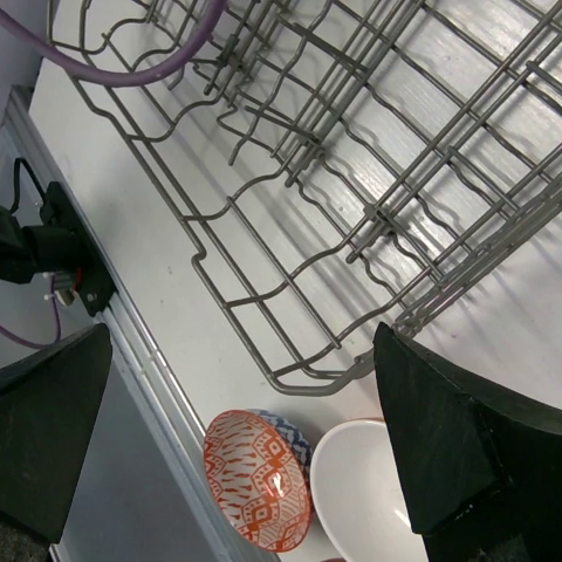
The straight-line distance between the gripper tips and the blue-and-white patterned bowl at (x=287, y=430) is 0.237 meters.
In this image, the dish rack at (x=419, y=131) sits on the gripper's right.
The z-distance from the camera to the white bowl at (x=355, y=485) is 0.338 meters.
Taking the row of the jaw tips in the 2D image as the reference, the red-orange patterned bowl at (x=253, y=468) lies below it.
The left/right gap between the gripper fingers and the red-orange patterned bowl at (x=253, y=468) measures 0.003 meters to the right.
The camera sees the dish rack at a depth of 0.305 meters.
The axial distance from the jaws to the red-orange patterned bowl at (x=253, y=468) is 0.056 meters.
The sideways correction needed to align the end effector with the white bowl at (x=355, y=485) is 0.079 meters to the right.
